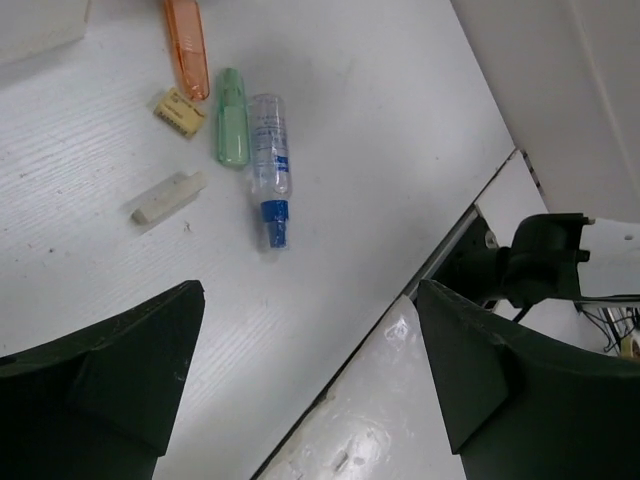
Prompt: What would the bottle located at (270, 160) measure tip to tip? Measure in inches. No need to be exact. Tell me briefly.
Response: That's around 5 in.

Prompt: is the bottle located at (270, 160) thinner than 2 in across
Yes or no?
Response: Yes

